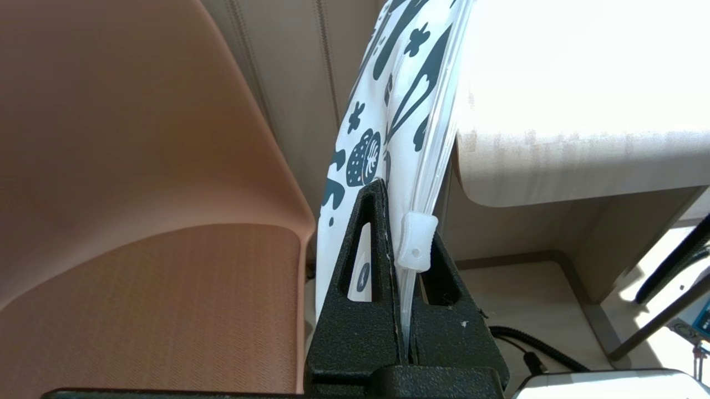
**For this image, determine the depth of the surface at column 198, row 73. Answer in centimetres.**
About 52.0cm from the camera.

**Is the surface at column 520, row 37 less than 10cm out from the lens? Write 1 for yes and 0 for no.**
0

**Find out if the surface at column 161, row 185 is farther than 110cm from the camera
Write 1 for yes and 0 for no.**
0

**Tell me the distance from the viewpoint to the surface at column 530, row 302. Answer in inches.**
It's roughly 49.0in from the lens.

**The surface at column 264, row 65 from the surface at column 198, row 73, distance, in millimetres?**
approx 139mm

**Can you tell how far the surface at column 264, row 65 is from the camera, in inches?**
Looks like 24.8in.

